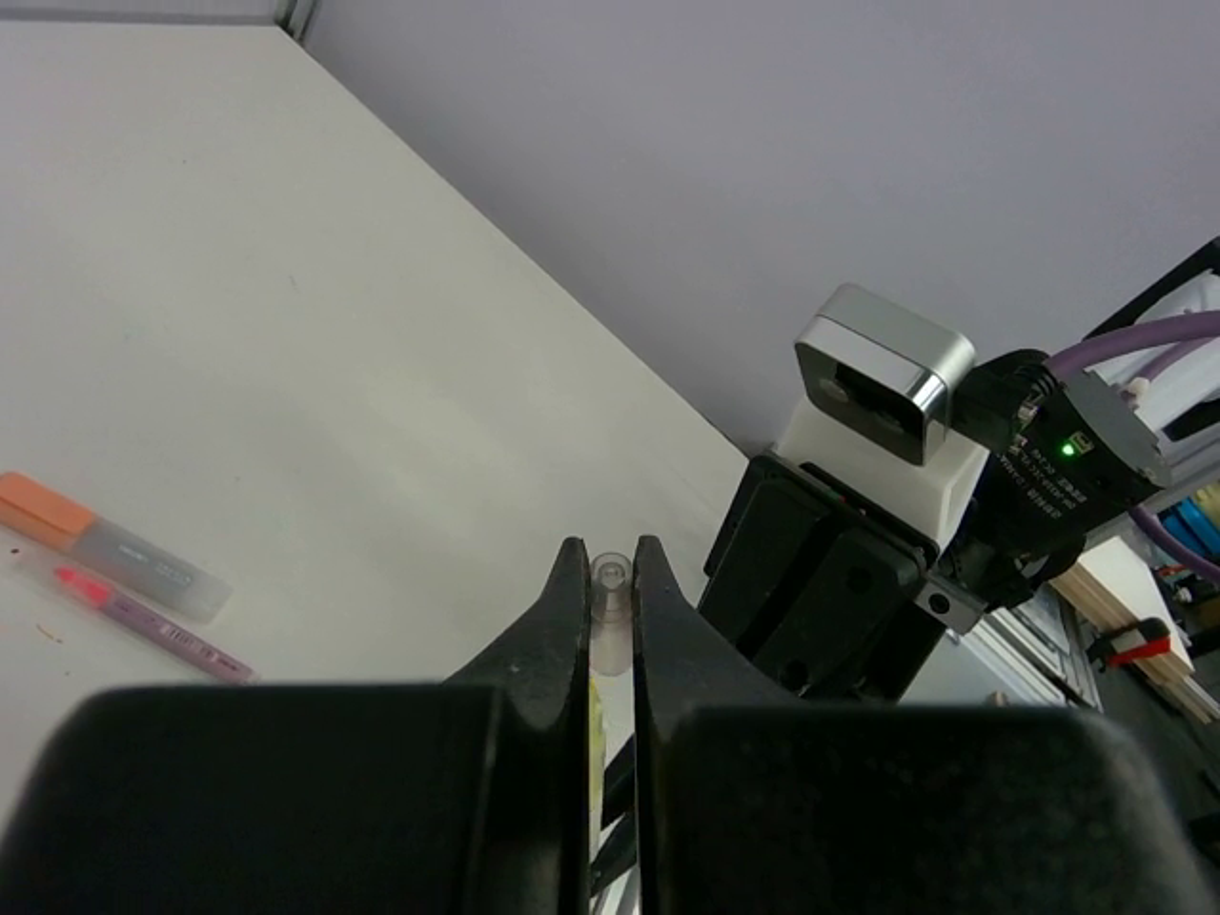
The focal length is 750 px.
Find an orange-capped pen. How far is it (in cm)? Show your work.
Position in the image: (111, 551)
Endpoints: (95, 571), (118, 527)
Size in the image = √((118 − 95)² + (571 − 527)²) = 50 px
Real size ≈ 2.3 cm
Depth = focal length × real size ÷ size in the image = 750 × 2.3 ÷ 50 = 34.5 cm
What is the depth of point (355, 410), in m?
0.528
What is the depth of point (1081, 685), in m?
1.009
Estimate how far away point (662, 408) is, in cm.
78.9
